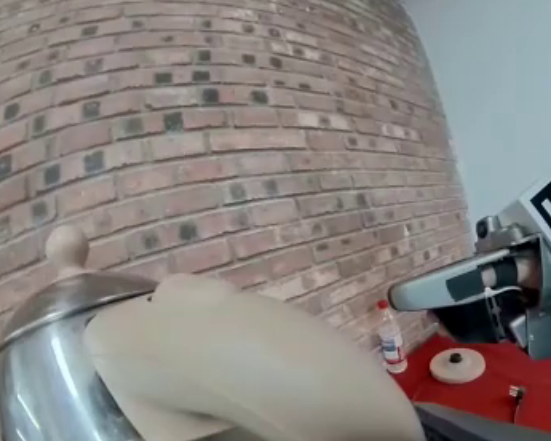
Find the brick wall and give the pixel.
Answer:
[171,90]

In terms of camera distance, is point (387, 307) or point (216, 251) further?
point (387, 307)

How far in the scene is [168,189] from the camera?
50.0 cm

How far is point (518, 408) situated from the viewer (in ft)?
0.689

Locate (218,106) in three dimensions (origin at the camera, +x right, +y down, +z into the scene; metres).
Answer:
(-0.137, -0.256, 0.571)

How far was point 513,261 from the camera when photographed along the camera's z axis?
0.120 m

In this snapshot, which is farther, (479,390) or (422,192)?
(422,192)

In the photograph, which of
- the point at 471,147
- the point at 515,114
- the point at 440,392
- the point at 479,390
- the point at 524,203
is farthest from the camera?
the point at 471,147

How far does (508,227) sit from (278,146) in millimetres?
531

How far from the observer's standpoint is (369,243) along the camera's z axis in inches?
25.51

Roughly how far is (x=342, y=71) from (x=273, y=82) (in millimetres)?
263

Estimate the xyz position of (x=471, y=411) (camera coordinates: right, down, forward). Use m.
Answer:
(0.382, 0.387, 0.276)

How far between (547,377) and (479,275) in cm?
52.7

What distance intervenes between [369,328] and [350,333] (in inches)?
2.76

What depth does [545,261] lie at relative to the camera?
96 mm

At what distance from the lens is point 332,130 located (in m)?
0.678

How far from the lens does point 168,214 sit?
490 mm

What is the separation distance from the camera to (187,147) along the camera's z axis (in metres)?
0.530
